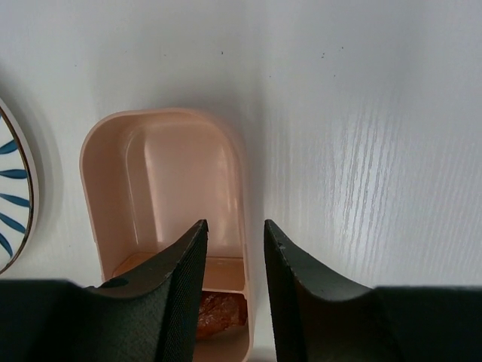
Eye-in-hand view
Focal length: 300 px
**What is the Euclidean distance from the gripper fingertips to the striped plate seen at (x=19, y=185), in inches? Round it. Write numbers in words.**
eight inches

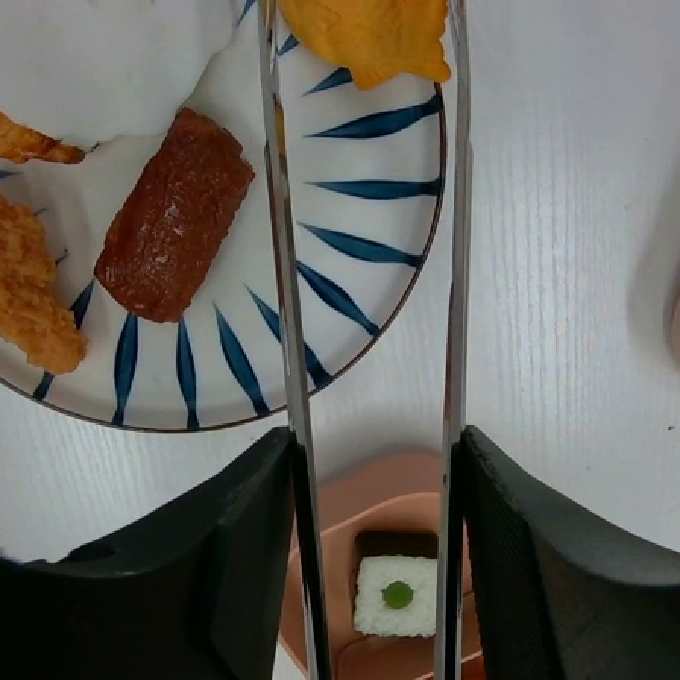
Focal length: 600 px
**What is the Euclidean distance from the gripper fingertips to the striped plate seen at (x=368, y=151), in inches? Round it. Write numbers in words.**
five inches

